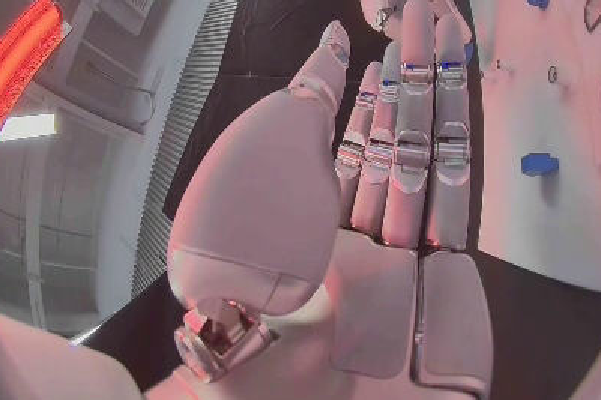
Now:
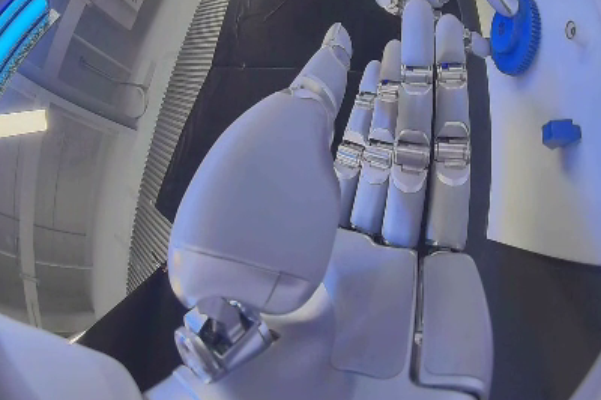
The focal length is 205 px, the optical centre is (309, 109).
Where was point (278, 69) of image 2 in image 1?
[284, 78]
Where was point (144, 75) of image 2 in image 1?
[152, 81]
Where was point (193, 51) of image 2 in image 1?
[200, 58]
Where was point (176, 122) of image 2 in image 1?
[183, 128]
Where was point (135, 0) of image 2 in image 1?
[143, 7]
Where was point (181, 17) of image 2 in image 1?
[187, 24]
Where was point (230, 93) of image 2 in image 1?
[237, 101]
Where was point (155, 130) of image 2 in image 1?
[162, 135]
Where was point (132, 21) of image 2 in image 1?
[140, 27]
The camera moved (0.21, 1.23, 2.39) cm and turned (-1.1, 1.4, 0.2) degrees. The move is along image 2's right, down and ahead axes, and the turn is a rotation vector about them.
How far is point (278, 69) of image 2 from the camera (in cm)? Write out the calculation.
Match in image 1: (284, 78)
Lens distortion: too large to triangulate
Depth by eye ≈ 94.7 cm
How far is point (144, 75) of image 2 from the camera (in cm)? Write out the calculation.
Match in image 1: (152, 81)
Lens distortion: too large to triangulate
Depth by eye ≈ 158.9 cm
